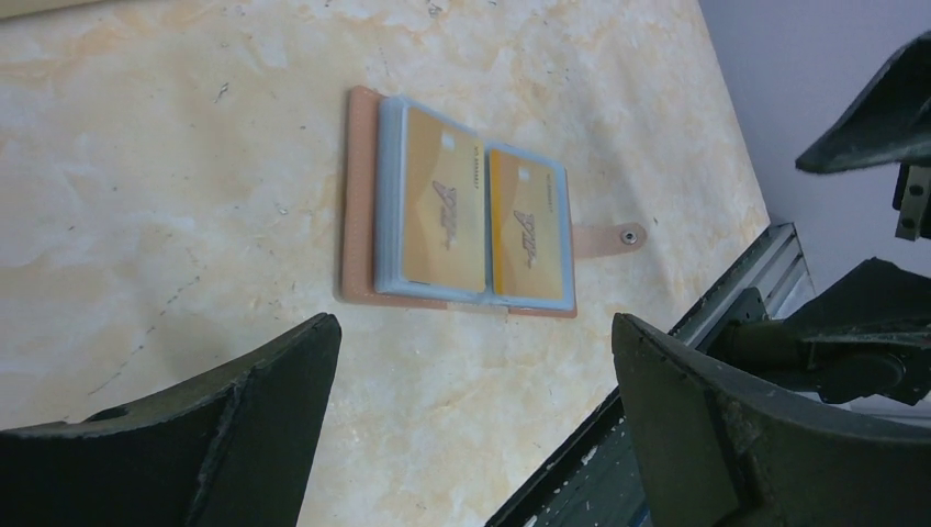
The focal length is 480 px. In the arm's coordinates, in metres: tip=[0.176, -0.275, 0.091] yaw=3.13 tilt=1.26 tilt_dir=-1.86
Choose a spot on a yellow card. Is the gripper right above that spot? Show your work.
Yellow card: at (444, 192)
Spot straight below the gripper: (356, 347)
Offset right in the picture ≈ 0.031 m
Offset up in the picture ≈ 0.077 m
Picture right, in the arm's axes = (cos(yaw), sin(yaw)) = (cos(3.13), sin(3.13)) = (-1.000, 0.012)
Picture up, in the arm's axes = (-sin(yaw), cos(yaw)) = (-0.012, -1.000)
Move = offset right × picture right + offset up × picture up = 0.031 × (-1.000, 0.012) + 0.077 × (-0.012, -1.000) = (-0.032, -0.077) m
Goal = tip + move = (0.176, -0.275) + (-0.032, -0.077) = (0.144, -0.352) m
Length of the move = √((-0.032)² + (-0.077)²) = 0.083 m
Lined up (within 0.02 m)? 0.083 ≥ 0.02, so no
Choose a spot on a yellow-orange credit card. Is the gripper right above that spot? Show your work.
Yellow-orange credit card: at (522, 178)
Spot straight below the gripper: (356, 347)
Offset right in the picture ≈ 0.092 m
Offset up in the picture ≈ 0.106 m
Picture right, in the arm's axes = (cos(yaw), sin(yaw)) = (cos(3.13), sin(3.13)) = (-1.000, 0.012)
Picture up, in the arm's axes = (-sin(yaw), cos(yaw)) = (-0.012, -1.000)
Move = offset right × picture right + offset up × picture up = 0.092 × (-1.000, 0.012) + 0.106 × (-0.012, -1.000) = (-0.093, -0.105) m
Goal = tip + move = (0.176, -0.275) + (-0.093, -0.105) = (0.083, -0.380) m
Length of the move = √((-0.093)² + (-0.105)²) = 0.140 m
Lined up (within 0.02 m)? 0.140 ≥ 0.02, so no
